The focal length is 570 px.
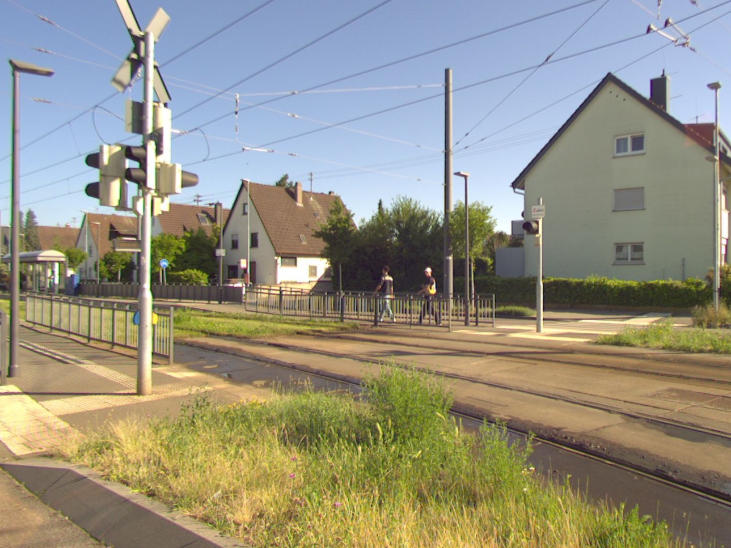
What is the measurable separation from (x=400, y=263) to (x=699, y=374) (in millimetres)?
24525

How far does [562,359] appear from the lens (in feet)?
32.3

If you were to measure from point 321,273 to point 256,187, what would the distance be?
31.8ft

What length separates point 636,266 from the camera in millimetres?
27696

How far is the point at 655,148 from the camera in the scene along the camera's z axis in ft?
89.0

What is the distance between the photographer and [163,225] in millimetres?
63982

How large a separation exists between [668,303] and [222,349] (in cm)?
1799

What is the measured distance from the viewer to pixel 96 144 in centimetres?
719

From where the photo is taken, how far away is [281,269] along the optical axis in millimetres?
49479

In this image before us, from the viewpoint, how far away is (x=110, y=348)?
12.2 metres

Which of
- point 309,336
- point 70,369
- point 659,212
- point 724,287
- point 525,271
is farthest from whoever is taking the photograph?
point 525,271

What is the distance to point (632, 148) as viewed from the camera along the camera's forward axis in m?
28.1

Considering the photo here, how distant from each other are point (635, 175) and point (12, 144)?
26960 millimetres

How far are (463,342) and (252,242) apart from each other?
134ft

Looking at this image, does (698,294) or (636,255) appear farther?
(636,255)

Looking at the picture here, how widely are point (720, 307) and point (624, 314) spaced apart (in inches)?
198

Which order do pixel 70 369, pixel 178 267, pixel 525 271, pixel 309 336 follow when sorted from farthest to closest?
pixel 178 267 > pixel 525 271 > pixel 309 336 > pixel 70 369

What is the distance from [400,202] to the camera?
110 feet

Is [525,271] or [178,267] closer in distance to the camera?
[525,271]

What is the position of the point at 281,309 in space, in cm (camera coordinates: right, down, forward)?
(-288, 117, 2002)

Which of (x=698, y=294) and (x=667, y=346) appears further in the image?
(x=698, y=294)

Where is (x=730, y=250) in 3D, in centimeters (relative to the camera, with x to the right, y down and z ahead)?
(1941, -121, 2832)

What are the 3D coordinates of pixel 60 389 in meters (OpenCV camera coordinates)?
(-3.99, 1.47, 7.93)
